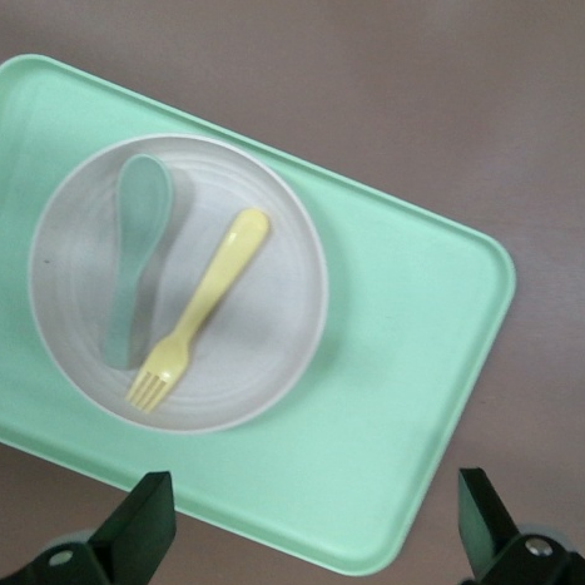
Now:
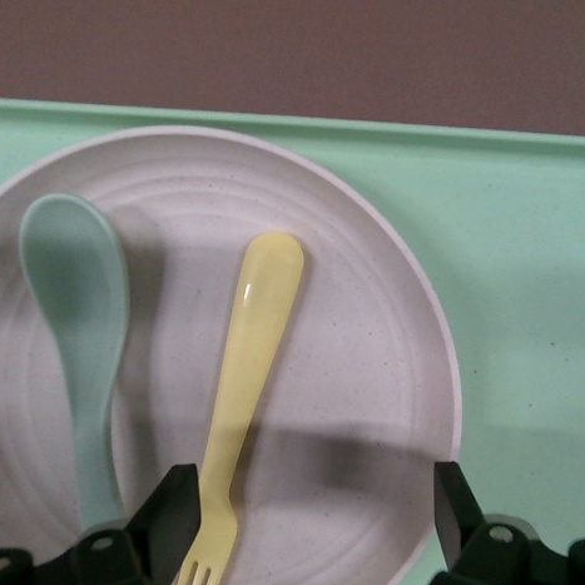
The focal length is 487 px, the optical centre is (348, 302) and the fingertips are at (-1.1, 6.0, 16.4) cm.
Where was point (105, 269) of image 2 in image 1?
[159, 201]
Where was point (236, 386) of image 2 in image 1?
[210, 285]
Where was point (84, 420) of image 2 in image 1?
[124, 278]
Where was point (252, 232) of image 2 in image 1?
[243, 205]
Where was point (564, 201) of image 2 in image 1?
[415, 242]
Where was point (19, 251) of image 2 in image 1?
[118, 178]
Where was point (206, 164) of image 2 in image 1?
[230, 162]
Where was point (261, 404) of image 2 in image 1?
[221, 298]
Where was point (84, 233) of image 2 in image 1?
[155, 179]
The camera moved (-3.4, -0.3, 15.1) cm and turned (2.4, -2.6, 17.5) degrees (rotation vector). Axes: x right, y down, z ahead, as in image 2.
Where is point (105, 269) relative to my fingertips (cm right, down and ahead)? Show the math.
In image 1: (159, 201)
Lens distortion: small
Without the rotation = (159, 201) rotated by (-2.4, 2.6, -17.5) degrees = (167, 280)
Disparity in x = 167 - 105 = 62 px
Pixels from centre = 167 - 348 = -181 px
Depth = (focal length * move right - pixels from centre * move ahead) / disparity = (487 * (-3.4) - (-181) * 15.1) / 62 = (-1655.8 - (-2733.1)) / 62 = 1077.3 / 62 = 17.4 cm
Right of the camera = (x - centre x) * depth / focal length = (105 - 348) * 17.4 / 487 = -8.7 cm
Down from the camera = (y - centre y) * depth / focal length = (269 - 302) * 17.4 / 487 = -1.2 cm
Offset = (right, down, depth) - fingertips = (-8.7, -1.2, 17.4) - (-1.1, 6.0, 16.4) = (-7.6, -7.2, 1.0) cm
Is that point where the fingertips would close? no
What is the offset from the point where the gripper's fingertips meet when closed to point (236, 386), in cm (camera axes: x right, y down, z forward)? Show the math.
In image 1: (210, 285)
Lens distortion: small
Without the rotation = (210, 285) rotated by (-2.4, 2.6, -17.5) degrees = (237, 344)
Disparity in y = 344 - 386 = -42 px
Pixels from centre = 344 - 302 = 42 px
Depth = (focal length * move down - pixels from centre * move ahead) / disparity = (487 * (-0.3) - 42 * 15.1) / (-42) = (-146.1 - 634.2) / (-42) = -780.3 / (-42) = 18.6 cm
Right of the camera = (x - centre x) * depth / focal length = (236 - 348) * 18.6 / 487 = -4.3 cm
Down from the camera = (y - centre y) * depth / focal length = (386 - 302) * 18.6 / 487 = 3.2 cm
Offset = (right, down, depth) - fingertips = (-4.3, 3.2, 18.6) - (-1.1, 6.0, 16.4) = (-3.2, -2.8, 2.2) cm
Is that point where the fingertips would close? no
